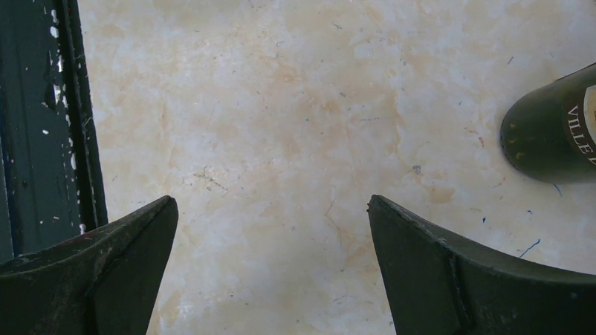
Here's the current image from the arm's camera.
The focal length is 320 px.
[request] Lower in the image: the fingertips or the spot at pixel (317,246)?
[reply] The spot at pixel (317,246)
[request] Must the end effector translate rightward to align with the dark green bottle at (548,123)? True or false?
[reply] True
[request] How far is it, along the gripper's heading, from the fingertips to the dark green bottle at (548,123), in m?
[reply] 0.063 m
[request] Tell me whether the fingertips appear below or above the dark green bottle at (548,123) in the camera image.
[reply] Below
